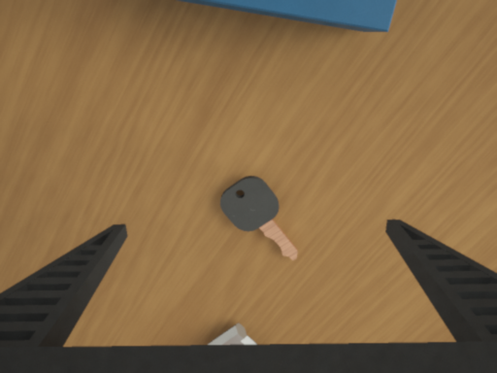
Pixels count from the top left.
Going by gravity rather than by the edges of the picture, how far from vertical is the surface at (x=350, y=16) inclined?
About 90 deg
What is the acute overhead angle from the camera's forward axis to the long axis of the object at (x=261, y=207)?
About 41 deg
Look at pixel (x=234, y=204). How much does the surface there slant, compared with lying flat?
About 0 deg
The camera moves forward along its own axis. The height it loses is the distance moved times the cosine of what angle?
About 23 deg
